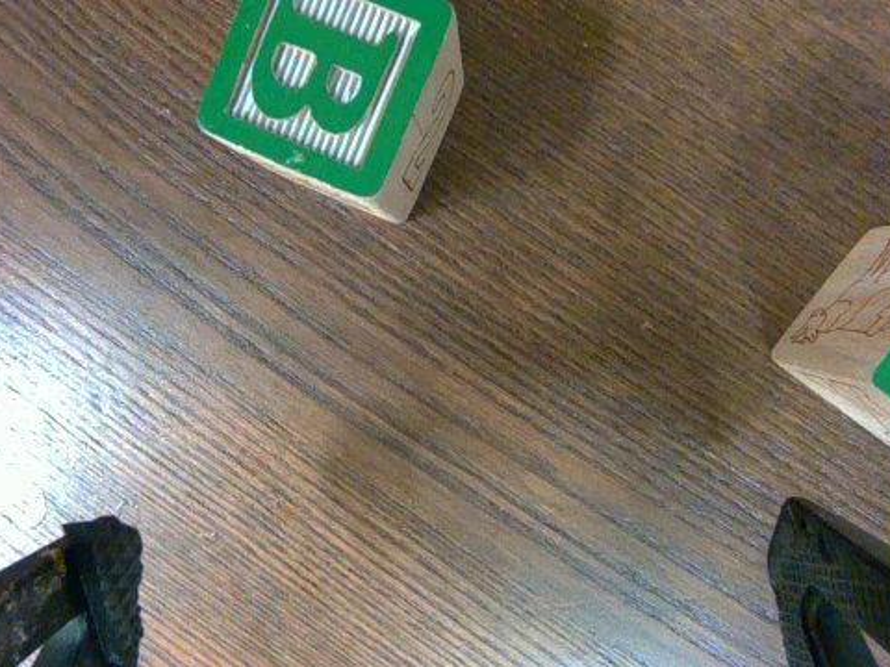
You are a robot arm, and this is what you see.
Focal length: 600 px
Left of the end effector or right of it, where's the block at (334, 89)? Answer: left
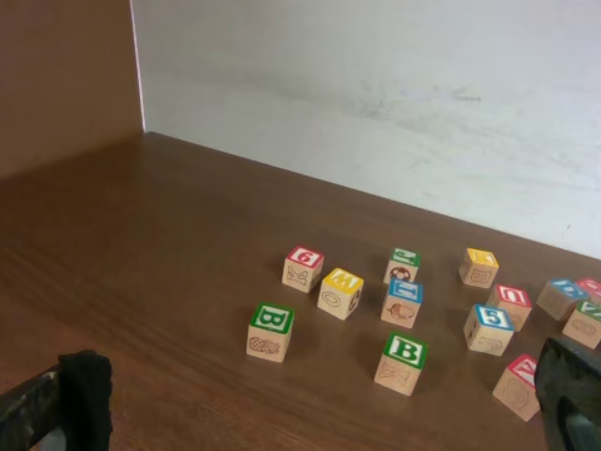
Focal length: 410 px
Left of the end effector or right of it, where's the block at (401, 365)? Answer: right
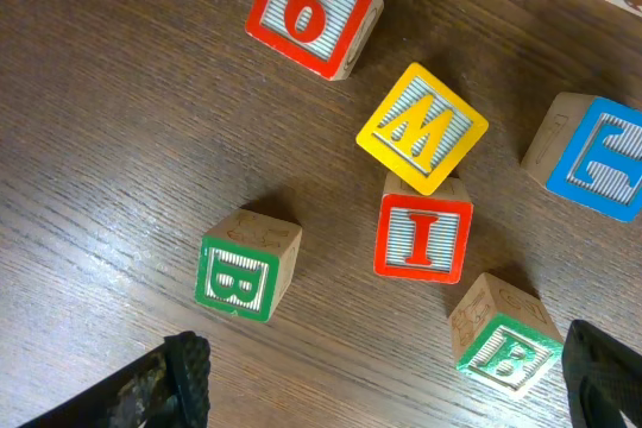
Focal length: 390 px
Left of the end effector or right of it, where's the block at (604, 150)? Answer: right
